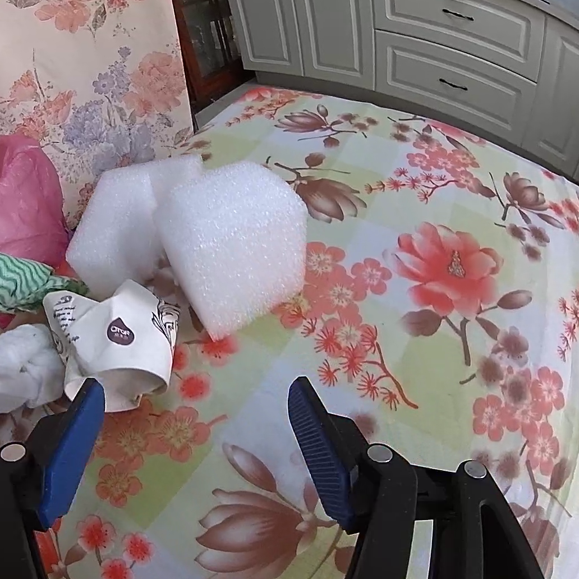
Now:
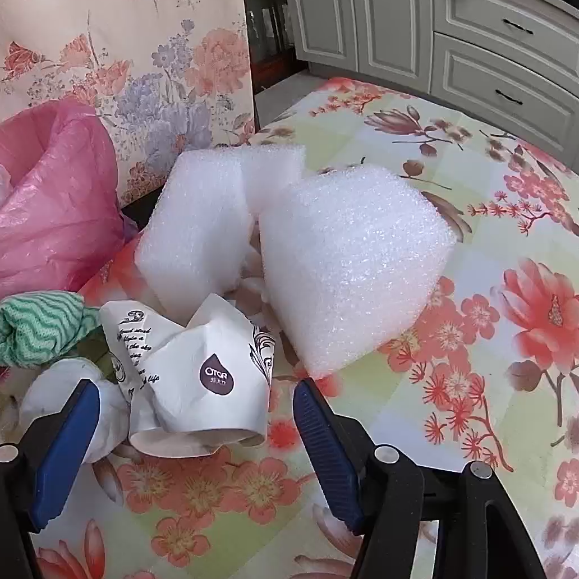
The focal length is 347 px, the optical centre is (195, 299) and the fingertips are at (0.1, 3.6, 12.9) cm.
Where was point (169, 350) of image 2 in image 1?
[87, 318]
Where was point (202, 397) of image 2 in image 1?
[108, 347]
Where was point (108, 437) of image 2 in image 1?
[41, 391]
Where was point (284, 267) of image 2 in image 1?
[169, 250]
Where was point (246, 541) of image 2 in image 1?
[170, 479]
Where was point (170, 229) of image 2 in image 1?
[92, 232]
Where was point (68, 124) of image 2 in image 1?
[16, 157]
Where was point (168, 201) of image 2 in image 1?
[91, 212]
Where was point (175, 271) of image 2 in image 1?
[96, 264]
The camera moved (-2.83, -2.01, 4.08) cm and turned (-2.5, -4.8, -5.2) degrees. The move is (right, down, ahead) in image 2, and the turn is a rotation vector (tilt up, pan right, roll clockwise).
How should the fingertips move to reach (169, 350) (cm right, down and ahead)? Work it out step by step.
In image 1: (87, 318)
Lens distortion: small
Without the rotation = (87, 318) rotated by (2.5, 4.8, 5.2) degrees = (118, 294)
Disparity in y = 294 − 350 = -56 px
Pixels from centre = 294 − 299 = -5 px
Depth = (focal length × move down − pixels from centre × move ahead) / disparity = (347 × (-2.01) − (-5) × 4.08) / (-56) = (-697.47 − (-20.4)) / (-56) = -677.07 / (-56) = 12.1 cm
Right of the camera = (x − centre x) × depth / focal length = (169 − 195) × 12.1 / 347 = -0.9 cm
Down from the camera = (y − centre y) × depth / focal length = (350 − 299) × 12.1 / 347 = 1.8 cm
From the fingertips = (right, down, depth) − fingertips = (-0.9, 1.8, 12.1) − (0.1, 3.6, 12.9) = (-1.0, -1.8, -0.8) cm
Between the fingers? no
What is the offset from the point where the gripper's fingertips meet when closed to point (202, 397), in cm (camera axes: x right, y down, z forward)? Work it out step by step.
In image 1: (108, 347)
Lens distortion: small
Without the rotation = (108, 347) rotated by (2.5, 4.8, 5.2) degrees = (135, 324)
Disparity in y = 324 − 397 = -73 px
Pixels from centre = 324 − 299 = 25 px
Depth = (focal length × move down − pixels from centre × move ahead) / disparity = (347 × (-2.01) − 25 × 4.08) / (-73) = (-697.47 − 102) / (-73) = -799.47 / (-73) = 11.0 cm
Right of the camera = (x − centre x) × depth / focal length = (202 − 195) × 11.0 / 347 = 0.2 cm
Down from the camera = (y − centre y) × depth / focal length = (397 − 299) × 11.0 / 347 = 3.1 cm
From the fingertips = (right, down, depth) − fingertips = (0.2, 3.1, 11.0) − (0.1, 3.6, 12.9) = (0.1, -0.5, -1.9) cm
Between the fingers? maybe
